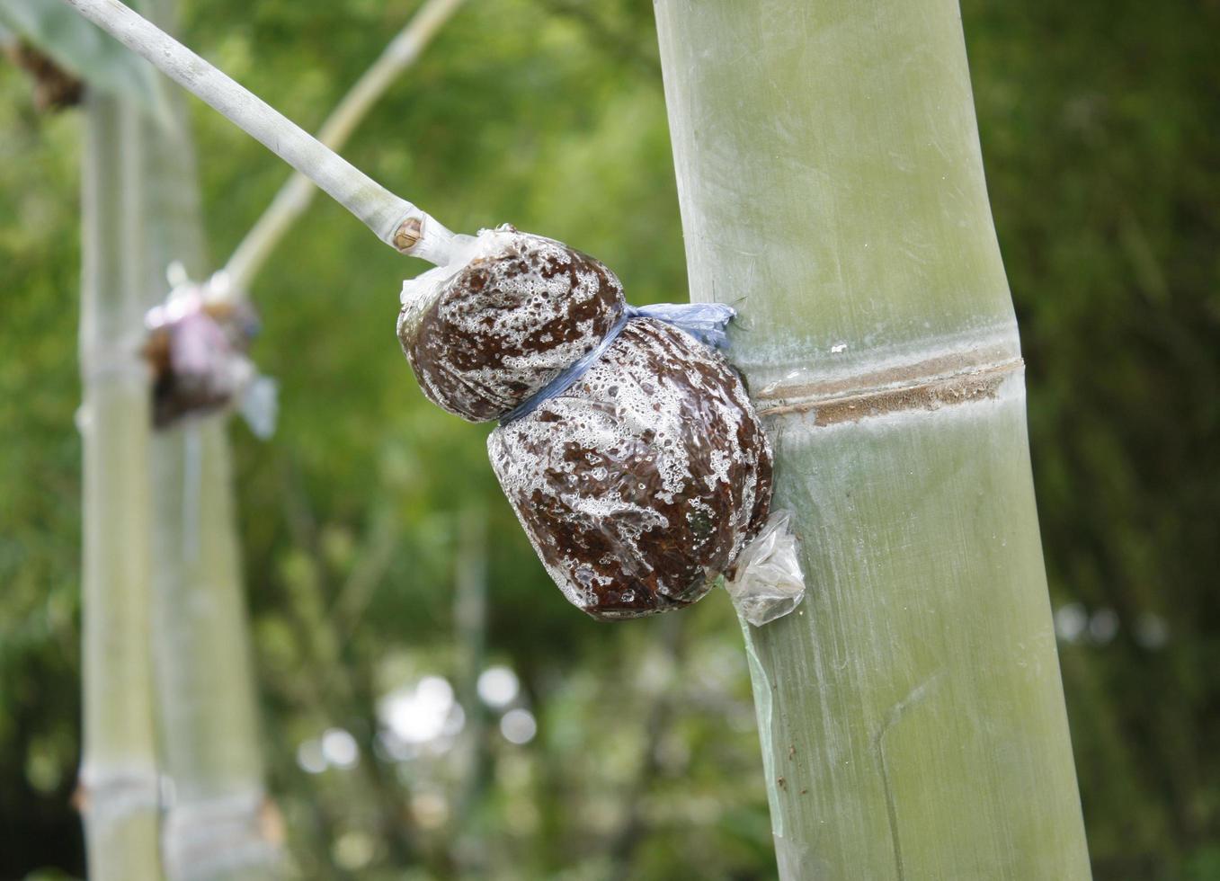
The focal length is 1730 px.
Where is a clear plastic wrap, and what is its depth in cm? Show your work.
Position in the image: (768, 573)
Edges: (755, 626), (783, 511)
Size in pixels = sqrt((783 - 755)**2 + (626 - 511)**2) = 118 px
True size ~ 3.5 cm
Depth = focal length * true size / size in pixels = 1730 * 3.5 / 118 = 51.3 cm
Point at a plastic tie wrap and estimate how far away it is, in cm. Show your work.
Position in the image: (666, 313)
Edges: (501, 420), (732, 307)
Size in pixels = sqrt((732 - 501)**2 + (420 - 307)**2) = 257 px
True size ~ 7.7 cm
Depth = focal length * true size / size in pixels = 1730 * 7.7 / 257 = 51.8 cm
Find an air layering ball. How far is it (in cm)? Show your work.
Position in the image: (601, 436)
Edges: (458, 260), (721, 571)
Size in pixels = sqrt((721 - 458)**2 + (571 - 260)**2) = 407 px
True size ~ 11.8 cm
Depth = focal length * true size / size in pixels = 1730 * 11.8 / 407 = 50.2 cm
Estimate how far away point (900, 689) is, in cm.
50.3
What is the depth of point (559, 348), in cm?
49.9
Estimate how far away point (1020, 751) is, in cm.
50.6
